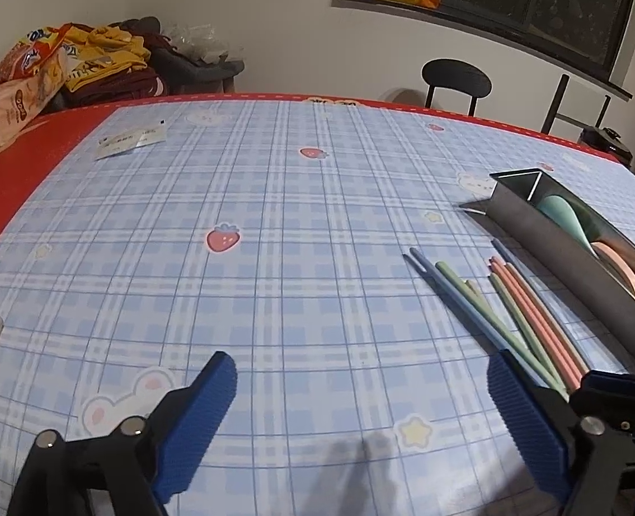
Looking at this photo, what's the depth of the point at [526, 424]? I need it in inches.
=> 2.8
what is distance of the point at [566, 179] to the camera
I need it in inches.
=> 15.9
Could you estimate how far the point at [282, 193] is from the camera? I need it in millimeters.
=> 290
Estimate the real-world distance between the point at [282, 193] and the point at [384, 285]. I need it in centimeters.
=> 12.5
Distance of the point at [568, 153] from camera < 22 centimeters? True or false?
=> False.
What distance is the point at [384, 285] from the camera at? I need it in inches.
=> 8.7
